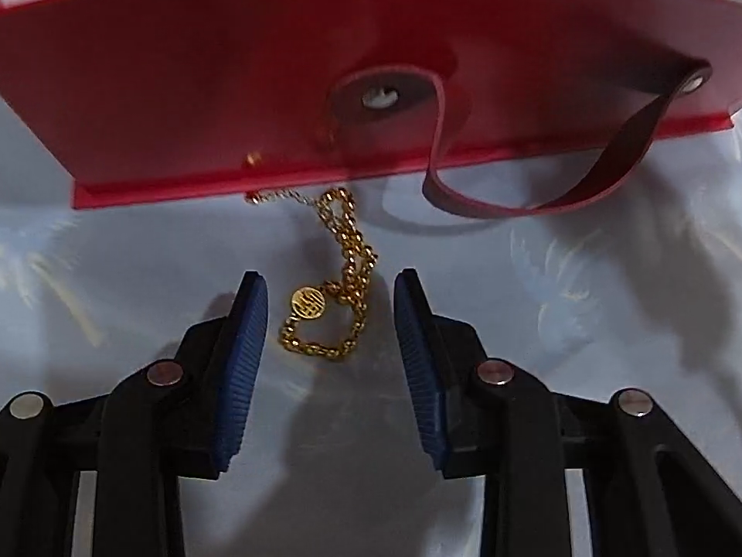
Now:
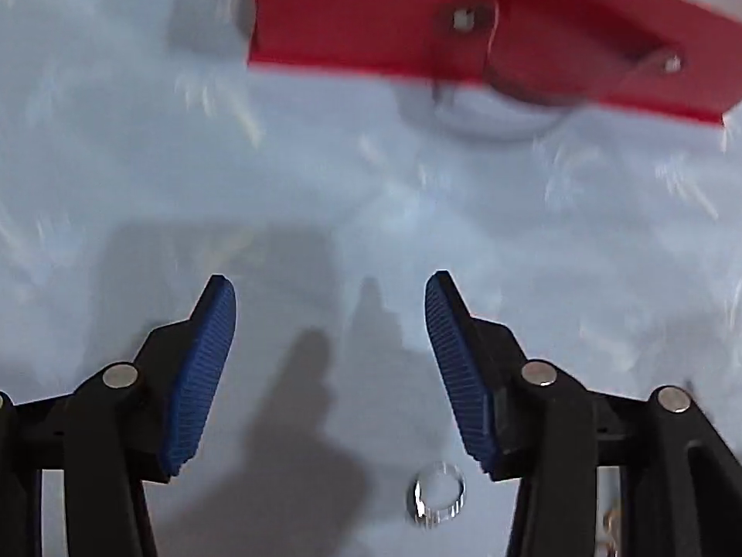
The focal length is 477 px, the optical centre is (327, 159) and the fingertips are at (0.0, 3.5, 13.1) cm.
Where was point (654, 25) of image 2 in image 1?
[662, 37]
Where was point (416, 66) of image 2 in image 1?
[317, 159]
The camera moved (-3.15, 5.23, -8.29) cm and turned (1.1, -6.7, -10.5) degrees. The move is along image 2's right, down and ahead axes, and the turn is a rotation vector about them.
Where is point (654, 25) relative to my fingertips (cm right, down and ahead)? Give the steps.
In image 1: (662, 37)
Lens distortion: large, but it mostly cancels out here
With the camera's turn undone = (662, 37) rotated by (-1.1, 6.7, 10.5) degrees = (770, 109)
Disparity in x = 770 - 654 = 116 px
Pixels from centre = 770 - 327 = 443 px
Depth = (focal length × move right - pixels from centre × move ahead) / disparity = (477 × (-3.15) - 443 × (-8.29)) / 116 = (-1502.55 - (-3672.47)) / 116 = 2169.92 / 116 = 18.7 cm
Right of the camera ≈ 16.0 cm
Down from the camera ≈ -6.5 cm
Offset = (right, down, depth) - fingertips = (16.0, -6.5, 18.7) - (0.0, 3.5, 13.1) = (16.0, -10.0, 5.6) cm
Between the fingers? no
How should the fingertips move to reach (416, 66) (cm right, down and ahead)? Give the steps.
In image 1: (317, 159)
Lens distortion: small
With the camera's turn undone = (317, 159) rotated by (-1.1, 6.7, 10.5) degrees = (372, 171)
Disparity in y = 171 - 66 = 105 px
Pixels from centre = 171 - 159 = 12 px
Depth = (focal length × move down - pixels from centre × move ahead) / disparity = (477 × 5.23 - 12 × (-8.29)) / 105 = (2494.71 - (-99.48)) / 105 = 2594.19 / 105 = 24.7 cm
Right of the camera = (x - centre x) × depth / focal length = (416 - 327) × 24.7 / 477 = 4.6 cm
Down from the camera = (y - centre y) × depth / focal length = (66 - 159) × 24.7 / 477 = -4.8 cm
Offset = (right, down, depth) - fingertips = (4.6, -4.8, 24.7) - (0.0, 3.5, 13.1) = (4.6, -8.3, 11.6) cm
Between the fingers? no
